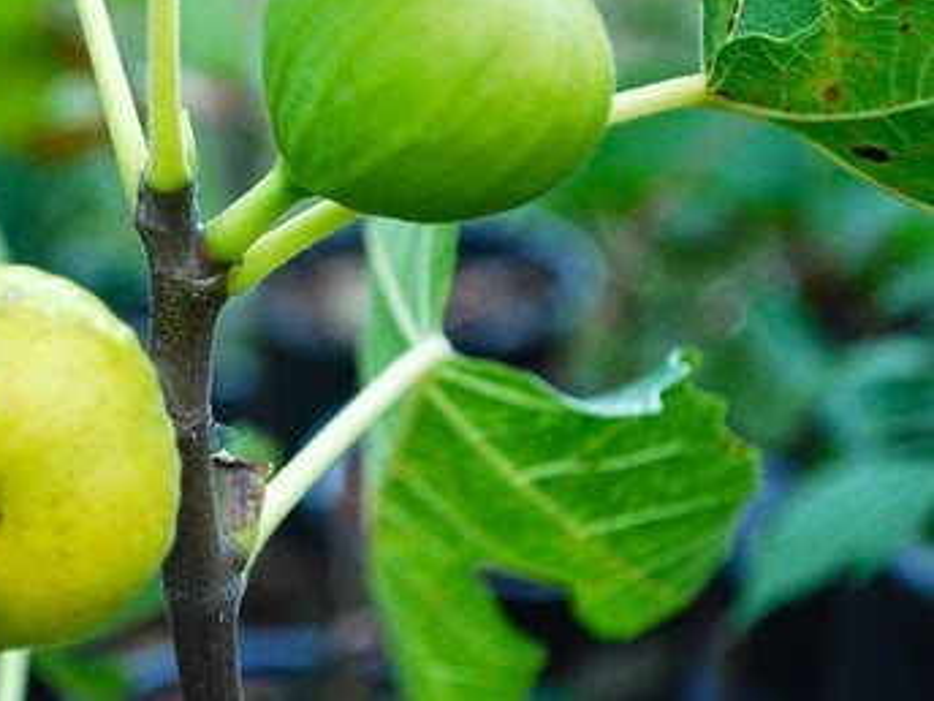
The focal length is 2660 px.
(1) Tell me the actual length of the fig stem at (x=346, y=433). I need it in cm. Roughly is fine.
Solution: 4
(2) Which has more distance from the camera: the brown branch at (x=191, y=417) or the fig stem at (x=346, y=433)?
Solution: fig stem
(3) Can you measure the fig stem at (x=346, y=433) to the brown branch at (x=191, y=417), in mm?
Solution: 68
